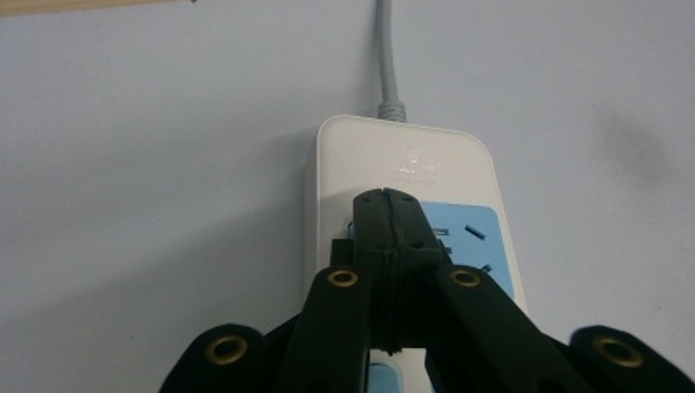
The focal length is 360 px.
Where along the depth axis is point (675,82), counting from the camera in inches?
10.3
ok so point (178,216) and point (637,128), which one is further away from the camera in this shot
point (637,128)
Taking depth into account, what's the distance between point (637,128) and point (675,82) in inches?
3.1
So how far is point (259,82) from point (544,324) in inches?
6.4
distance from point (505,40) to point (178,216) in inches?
8.4
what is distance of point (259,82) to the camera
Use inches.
6.3
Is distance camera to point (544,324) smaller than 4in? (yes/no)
no
